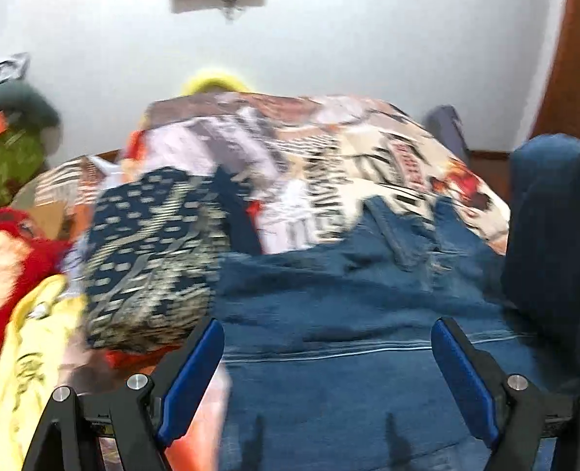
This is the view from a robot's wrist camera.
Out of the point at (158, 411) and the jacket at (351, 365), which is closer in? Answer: point at (158, 411)
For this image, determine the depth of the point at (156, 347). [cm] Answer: 27.6
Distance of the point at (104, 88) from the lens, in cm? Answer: 109.2
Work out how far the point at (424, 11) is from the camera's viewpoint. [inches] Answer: 42.1
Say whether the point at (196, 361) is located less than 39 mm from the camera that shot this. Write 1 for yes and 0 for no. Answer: 0
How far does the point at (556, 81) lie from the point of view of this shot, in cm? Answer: 118.5
